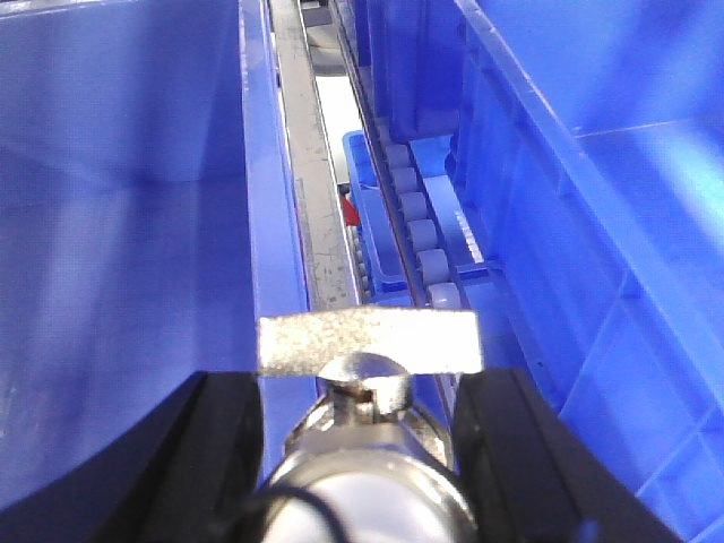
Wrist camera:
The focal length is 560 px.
The distance between the lens and the valve at (368,339) is 11.8 cm.
From the look of it, the steel rail at (321,226) is 39.7 cm from the camera.
Along the camera's viewing axis, the surface at (678,52) is 48.1 cm out.
When the surface at (25,108) and the surface at (148,492) are compared by camera distance, the farther is the surface at (25,108).
The photo places the surface at (437,505) at a depth of 8.4 cm.
Along the camera's viewing axis, the surface at (709,286) is 43.0 cm out.
The 3D distance between the valve at (368,339) and the steel rail at (321,226) comes to 28.2 cm.
The surface at (49,80) lies at roughly 42.3 cm from the camera.
